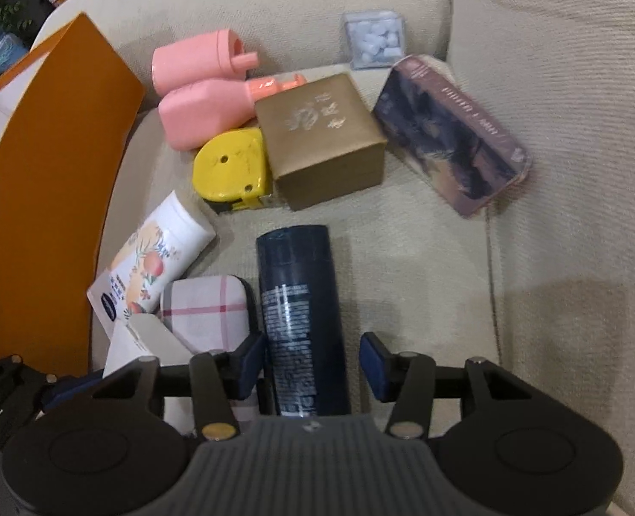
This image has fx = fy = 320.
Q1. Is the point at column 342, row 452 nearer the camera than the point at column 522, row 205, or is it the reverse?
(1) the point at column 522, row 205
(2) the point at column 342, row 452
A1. 2

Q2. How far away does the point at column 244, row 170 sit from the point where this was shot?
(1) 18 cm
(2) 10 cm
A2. 1

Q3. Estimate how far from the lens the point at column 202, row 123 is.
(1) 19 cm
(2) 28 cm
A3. 1

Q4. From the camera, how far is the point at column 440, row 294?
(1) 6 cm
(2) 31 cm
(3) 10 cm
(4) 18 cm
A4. 4

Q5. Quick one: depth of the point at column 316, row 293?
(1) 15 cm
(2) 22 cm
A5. 1

